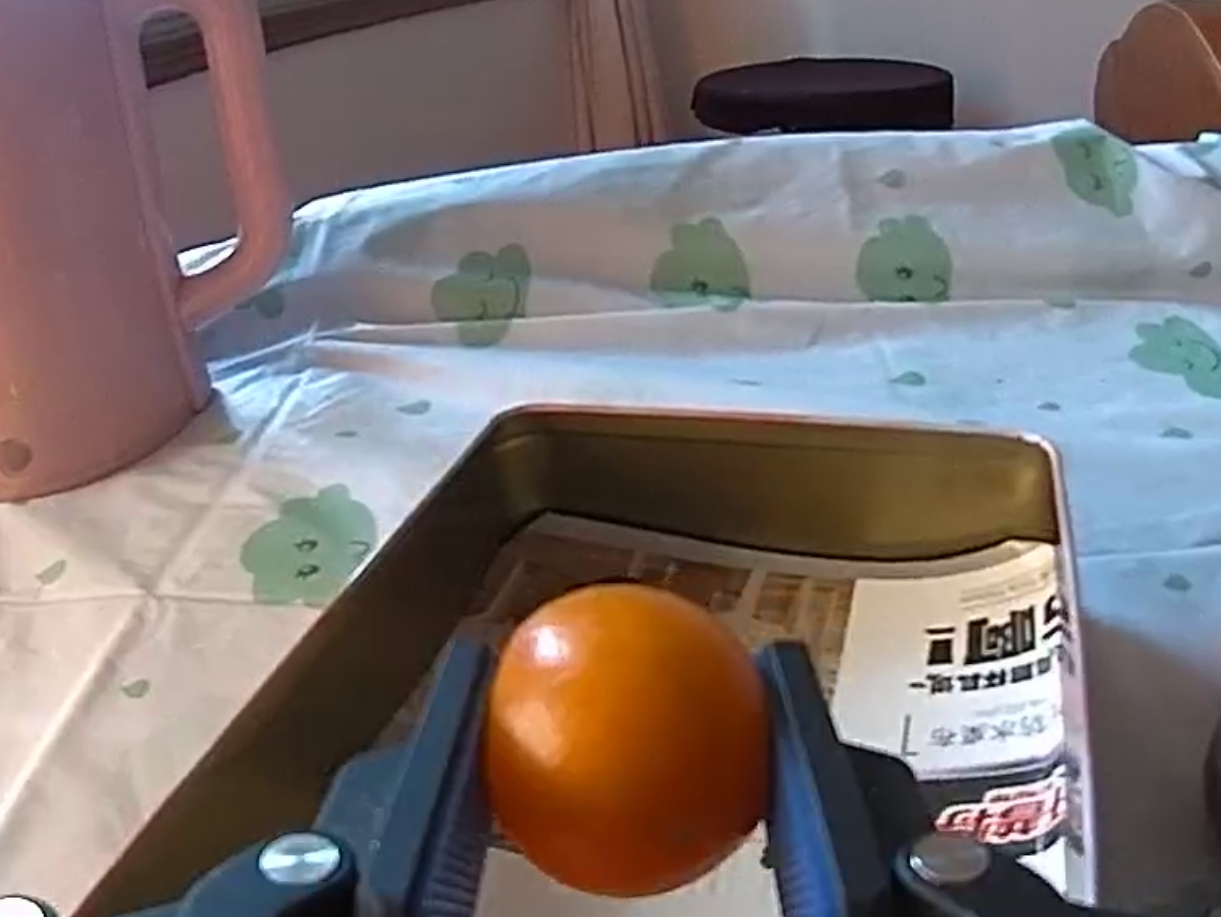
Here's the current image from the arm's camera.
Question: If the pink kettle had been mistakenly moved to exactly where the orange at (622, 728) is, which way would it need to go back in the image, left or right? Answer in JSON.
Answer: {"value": "left"}

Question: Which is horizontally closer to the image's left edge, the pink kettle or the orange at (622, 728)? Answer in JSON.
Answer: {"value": "the pink kettle"}

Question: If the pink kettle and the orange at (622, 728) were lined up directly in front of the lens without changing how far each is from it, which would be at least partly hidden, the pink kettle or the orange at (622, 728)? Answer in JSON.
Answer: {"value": "the pink kettle"}

